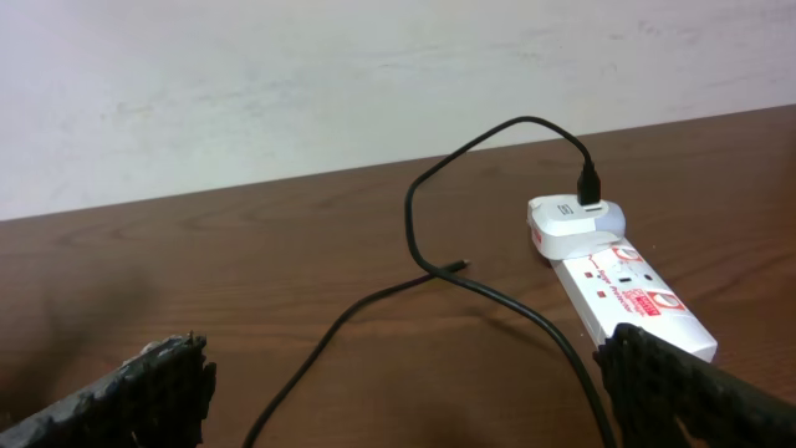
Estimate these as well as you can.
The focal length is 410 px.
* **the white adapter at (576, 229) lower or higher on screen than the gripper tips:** higher
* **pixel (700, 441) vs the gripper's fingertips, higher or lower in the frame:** lower
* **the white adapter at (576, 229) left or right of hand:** right
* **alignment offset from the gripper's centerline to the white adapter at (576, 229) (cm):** right 14; down 7
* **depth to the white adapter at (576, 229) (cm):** 32
